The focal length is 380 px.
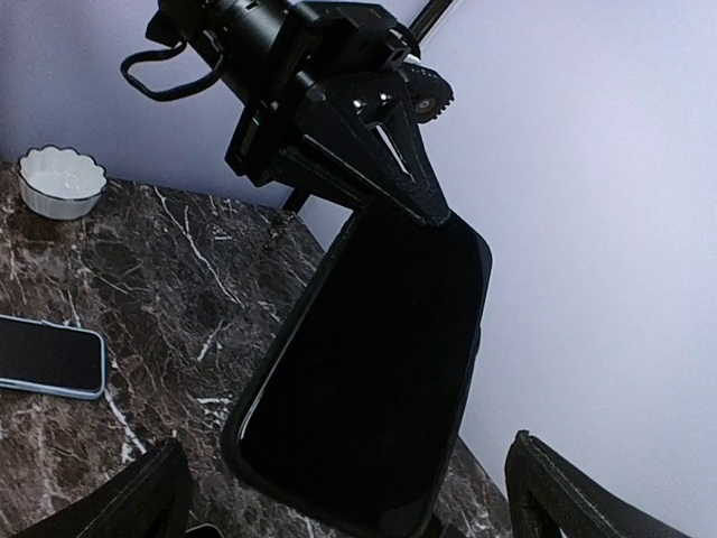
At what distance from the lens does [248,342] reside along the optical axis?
48.6cm

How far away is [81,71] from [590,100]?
0.818 metres

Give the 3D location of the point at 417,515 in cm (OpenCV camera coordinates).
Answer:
(2.2, 7.7, 10.3)

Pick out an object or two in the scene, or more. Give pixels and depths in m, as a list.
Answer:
- dark screen (370, 370): 0.121 m

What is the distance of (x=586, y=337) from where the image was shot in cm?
51.1

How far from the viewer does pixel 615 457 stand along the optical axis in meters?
0.453

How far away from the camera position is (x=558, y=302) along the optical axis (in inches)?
21.48

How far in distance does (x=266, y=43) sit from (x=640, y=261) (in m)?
0.578

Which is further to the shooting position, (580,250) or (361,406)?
(580,250)

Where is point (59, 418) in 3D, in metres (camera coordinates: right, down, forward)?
(-0.255, 0.131, 0.256)

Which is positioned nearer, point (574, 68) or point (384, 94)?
point (384, 94)

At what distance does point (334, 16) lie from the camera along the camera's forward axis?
128mm

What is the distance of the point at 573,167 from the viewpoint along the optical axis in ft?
1.758

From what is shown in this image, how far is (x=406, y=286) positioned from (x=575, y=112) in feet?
1.944

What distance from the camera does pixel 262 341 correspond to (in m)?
0.505

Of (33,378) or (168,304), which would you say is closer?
(33,378)

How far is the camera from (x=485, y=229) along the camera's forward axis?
2.072ft

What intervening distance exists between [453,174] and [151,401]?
0.603m
